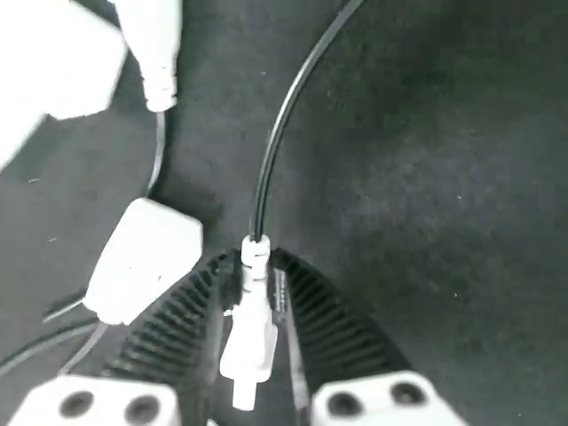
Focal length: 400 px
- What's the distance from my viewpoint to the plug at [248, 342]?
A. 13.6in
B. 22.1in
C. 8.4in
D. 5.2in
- D. 5.2in
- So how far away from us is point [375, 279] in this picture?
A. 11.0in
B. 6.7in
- B. 6.7in
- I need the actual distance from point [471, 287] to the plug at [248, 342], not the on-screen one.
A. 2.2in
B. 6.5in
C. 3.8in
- C. 3.8in
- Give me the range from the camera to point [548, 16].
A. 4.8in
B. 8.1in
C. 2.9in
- A. 4.8in
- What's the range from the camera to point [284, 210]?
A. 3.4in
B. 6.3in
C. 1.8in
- B. 6.3in
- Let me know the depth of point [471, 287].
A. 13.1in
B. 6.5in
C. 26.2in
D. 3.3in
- B. 6.5in
